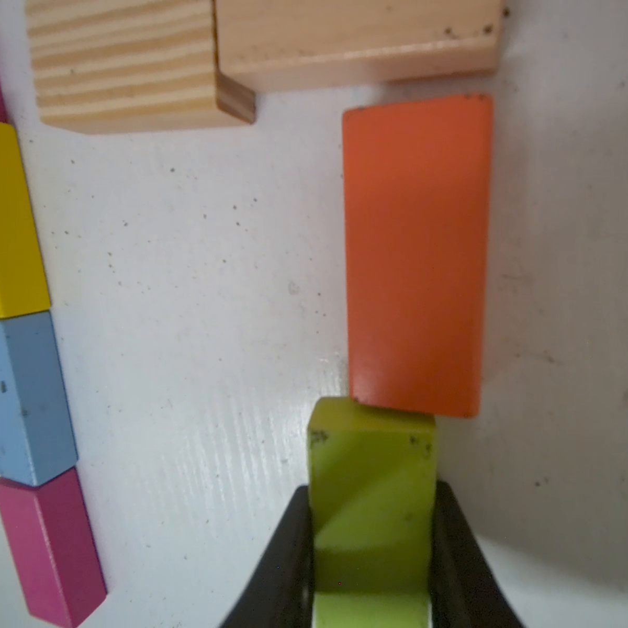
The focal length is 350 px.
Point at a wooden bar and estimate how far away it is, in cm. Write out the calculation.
Location: (356, 39)
Edge pixels: (217, 46), (500, 46)
Apparent size = 500 - 217 = 283 px
True size ≈ 6.2 cm
Depth = focal length * true size / apparent size = 350 * 6.2 / 283 = 7.7 cm
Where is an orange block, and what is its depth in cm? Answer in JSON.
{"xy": [415, 256], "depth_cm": 7.6}
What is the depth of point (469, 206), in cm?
7.0
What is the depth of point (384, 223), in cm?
7.7
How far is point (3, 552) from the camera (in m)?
0.169
